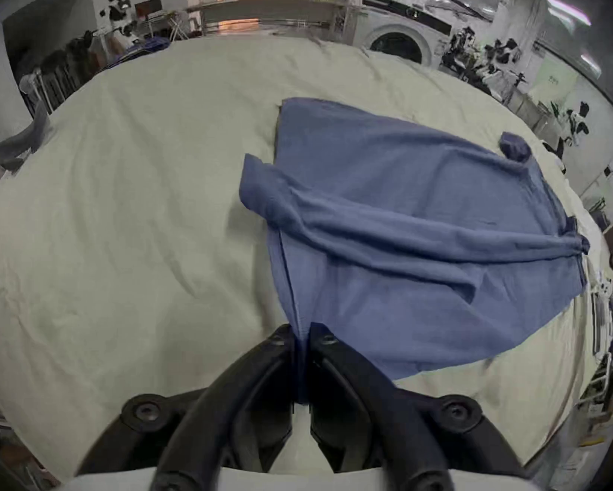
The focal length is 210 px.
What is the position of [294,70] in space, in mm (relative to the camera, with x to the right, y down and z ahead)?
(-19, -316, 299)

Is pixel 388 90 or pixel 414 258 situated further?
pixel 388 90

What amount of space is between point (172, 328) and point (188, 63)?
52.0cm

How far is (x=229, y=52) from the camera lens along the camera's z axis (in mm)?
344

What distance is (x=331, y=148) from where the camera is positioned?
8.04 inches

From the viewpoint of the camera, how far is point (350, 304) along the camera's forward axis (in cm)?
15.4

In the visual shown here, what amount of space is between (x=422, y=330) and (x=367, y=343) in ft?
0.17

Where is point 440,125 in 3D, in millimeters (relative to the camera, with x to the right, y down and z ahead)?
(230, -197, 275)

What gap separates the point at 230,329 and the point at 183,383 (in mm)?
51

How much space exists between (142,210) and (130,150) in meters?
0.10

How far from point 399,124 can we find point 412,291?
0.688ft

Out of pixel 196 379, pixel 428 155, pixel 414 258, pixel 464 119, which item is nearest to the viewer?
pixel 196 379

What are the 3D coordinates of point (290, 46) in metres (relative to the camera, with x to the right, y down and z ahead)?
(-0.039, -0.532, 0.402)

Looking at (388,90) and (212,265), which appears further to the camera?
(388,90)

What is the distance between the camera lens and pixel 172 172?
16.5cm

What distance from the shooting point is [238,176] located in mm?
172

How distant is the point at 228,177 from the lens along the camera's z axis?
6.70 inches

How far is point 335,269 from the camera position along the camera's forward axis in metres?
0.16

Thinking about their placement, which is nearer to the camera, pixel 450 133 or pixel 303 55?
pixel 450 133

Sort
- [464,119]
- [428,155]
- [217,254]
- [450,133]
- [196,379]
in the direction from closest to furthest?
[196,379] → [217,254] → [428,155] → [450,133] → [464,119]

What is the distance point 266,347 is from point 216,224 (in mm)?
99

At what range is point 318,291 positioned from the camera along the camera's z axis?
14.9cm

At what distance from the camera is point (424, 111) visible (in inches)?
11.45
